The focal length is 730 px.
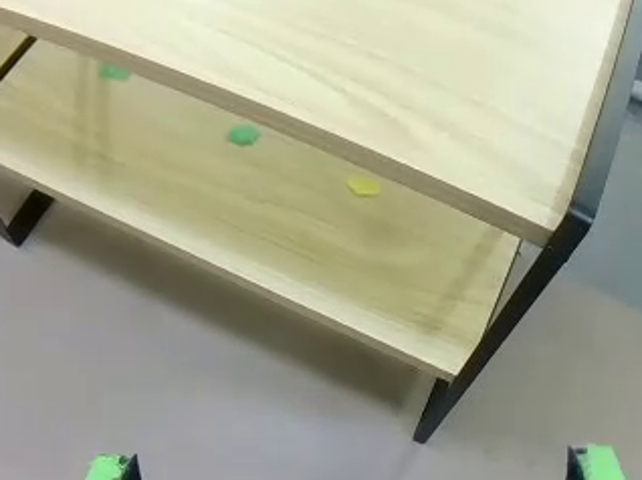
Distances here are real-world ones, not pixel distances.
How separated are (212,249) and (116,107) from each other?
0.138m

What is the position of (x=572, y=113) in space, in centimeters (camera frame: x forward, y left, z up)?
(30.2, -10.9, 5.6)

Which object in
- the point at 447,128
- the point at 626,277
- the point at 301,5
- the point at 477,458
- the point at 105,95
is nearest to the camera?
the point at 447,128

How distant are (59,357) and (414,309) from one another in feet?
1.039

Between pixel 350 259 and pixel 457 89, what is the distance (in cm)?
18.2

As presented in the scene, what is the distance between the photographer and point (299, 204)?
48.0 centimetres

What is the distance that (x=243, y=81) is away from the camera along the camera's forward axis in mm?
299

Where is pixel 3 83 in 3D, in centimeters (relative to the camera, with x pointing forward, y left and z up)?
(51.8, 24.4, 12.3)

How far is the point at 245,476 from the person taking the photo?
0.548 metres

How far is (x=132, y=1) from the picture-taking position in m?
0.321

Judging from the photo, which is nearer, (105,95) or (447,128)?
(447,128)

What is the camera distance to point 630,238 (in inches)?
67.90

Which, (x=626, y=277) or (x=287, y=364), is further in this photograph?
(x=626, y=277)

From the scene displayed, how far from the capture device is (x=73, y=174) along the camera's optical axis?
1.587 feet

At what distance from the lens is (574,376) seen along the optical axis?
0.601m

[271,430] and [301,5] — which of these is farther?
[271,430]

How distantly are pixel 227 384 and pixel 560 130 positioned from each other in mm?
375

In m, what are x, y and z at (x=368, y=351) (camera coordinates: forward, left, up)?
(0.602, -0.040, -0.093)

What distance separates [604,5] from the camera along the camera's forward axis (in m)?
0.337

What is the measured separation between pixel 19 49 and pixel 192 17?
29.1 cm

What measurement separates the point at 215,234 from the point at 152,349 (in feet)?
0.570

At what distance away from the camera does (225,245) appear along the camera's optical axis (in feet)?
1.522

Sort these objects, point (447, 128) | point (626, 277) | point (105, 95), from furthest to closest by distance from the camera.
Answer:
point (626, 277) > point (105, 95) > point (447, 128)
